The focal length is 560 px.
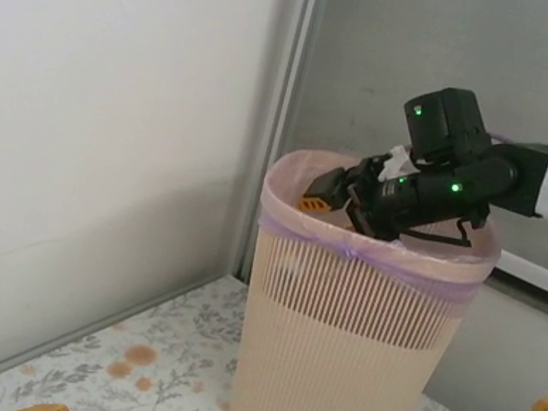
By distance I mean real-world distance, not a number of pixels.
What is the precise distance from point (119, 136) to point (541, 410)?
2.314 ft

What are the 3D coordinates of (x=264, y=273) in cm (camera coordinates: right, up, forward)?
(-0.9, -6.9, 56.1)

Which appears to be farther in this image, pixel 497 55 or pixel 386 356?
pixel 497 55

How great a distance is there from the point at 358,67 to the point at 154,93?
0.326 metres

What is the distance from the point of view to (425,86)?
825 millimetres

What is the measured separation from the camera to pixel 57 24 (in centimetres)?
60.3

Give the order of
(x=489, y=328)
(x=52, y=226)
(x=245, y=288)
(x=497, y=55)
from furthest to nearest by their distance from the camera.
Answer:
(x=245, y=288), (x=489, y=328), (x=497, y=55), (x=52, y=226)

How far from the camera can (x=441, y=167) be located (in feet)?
1.703

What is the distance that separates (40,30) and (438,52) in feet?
1.738

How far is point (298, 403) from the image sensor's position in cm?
59.0

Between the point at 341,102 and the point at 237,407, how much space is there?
506 millimetres

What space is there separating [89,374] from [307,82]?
0.557 meters

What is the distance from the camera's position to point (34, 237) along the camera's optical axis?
0.691 m

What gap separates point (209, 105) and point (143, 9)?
0.197m

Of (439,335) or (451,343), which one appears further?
(451,343)

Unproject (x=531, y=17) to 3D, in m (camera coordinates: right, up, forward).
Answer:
(0.340, 0.247, 0.727)

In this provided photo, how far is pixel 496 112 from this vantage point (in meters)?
0.774

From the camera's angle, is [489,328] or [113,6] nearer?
[113,6]

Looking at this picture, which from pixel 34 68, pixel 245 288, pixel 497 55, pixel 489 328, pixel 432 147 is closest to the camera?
pixel 432 147

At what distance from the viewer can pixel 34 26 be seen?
58.4cm

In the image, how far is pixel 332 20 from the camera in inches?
34.90

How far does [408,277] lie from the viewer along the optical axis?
49.9 centimetres

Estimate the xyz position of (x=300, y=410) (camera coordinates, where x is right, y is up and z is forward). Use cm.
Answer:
(2.8, -22.2, 59.4)
